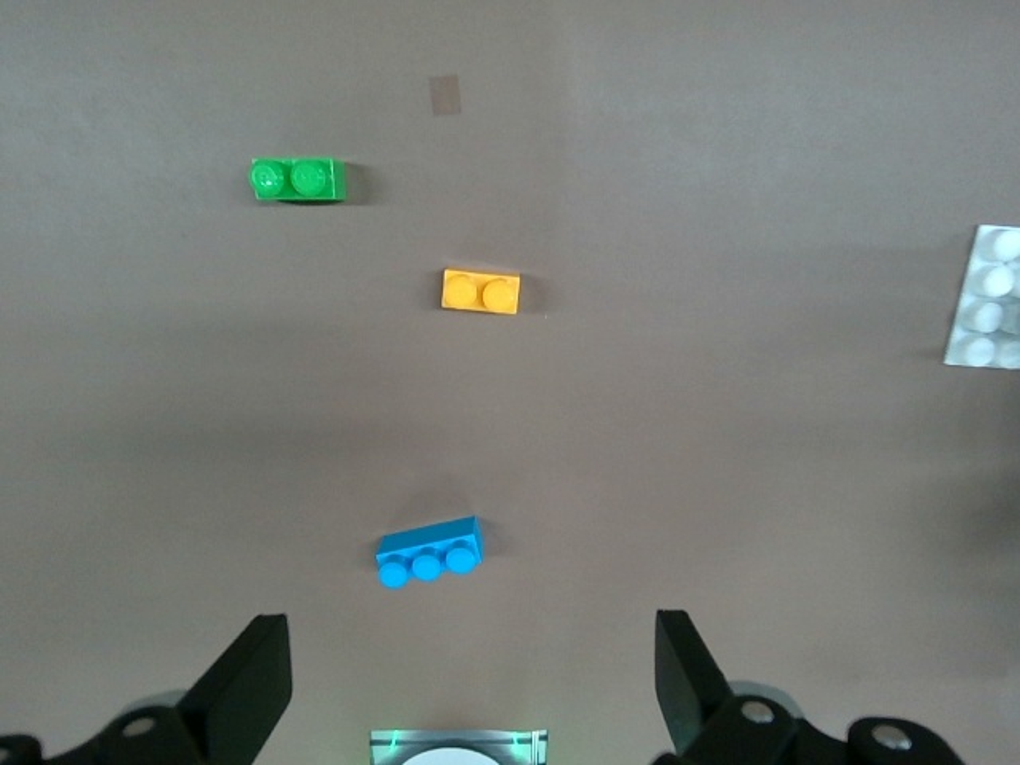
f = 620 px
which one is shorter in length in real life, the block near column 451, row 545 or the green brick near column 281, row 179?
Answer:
green brick
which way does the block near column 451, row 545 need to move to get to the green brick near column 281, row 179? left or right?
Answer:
left
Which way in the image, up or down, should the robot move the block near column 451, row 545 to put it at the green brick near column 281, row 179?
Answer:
up
